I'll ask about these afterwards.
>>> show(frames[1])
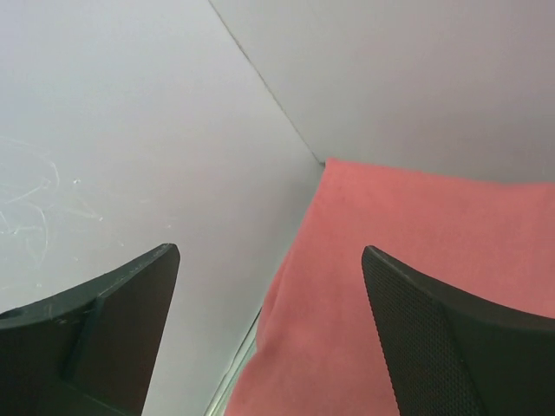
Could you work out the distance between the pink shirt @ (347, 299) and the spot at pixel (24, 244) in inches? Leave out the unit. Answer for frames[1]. 8.7
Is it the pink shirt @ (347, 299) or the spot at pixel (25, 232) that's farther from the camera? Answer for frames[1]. pink shirt @ (347, 299)
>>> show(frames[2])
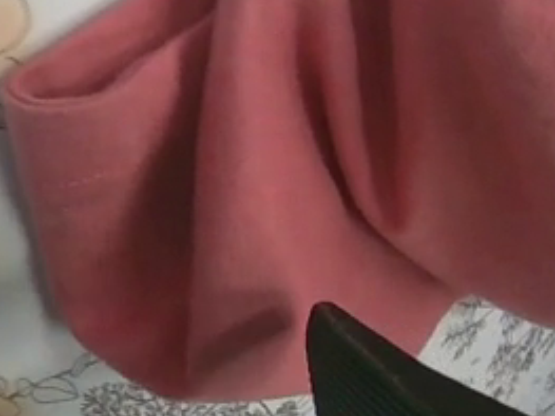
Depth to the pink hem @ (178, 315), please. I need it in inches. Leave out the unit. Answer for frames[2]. 6.5
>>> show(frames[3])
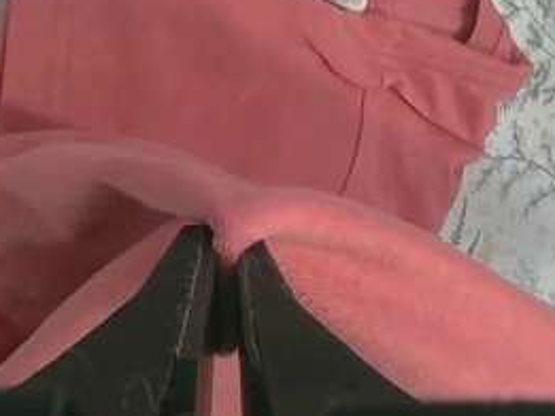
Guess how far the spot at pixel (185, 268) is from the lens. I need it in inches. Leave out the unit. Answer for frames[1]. 12.4
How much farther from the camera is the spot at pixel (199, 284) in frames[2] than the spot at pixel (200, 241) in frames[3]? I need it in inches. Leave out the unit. 0.9
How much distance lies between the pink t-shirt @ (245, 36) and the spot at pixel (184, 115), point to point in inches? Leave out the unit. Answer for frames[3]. 1.5
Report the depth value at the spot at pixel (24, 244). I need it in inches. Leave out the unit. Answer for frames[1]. 8.4
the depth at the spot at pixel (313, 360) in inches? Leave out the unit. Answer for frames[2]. 5.7
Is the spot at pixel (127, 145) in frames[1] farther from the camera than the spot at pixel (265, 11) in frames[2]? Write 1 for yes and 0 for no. 1
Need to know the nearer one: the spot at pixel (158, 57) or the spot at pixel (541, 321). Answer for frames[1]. spot at pixel (541, 321)
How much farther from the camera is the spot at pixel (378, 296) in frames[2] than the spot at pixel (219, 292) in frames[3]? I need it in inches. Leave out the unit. 3.8
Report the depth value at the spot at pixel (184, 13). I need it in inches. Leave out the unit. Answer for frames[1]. 10.1
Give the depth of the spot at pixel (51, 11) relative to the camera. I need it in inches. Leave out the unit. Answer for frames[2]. 5.4
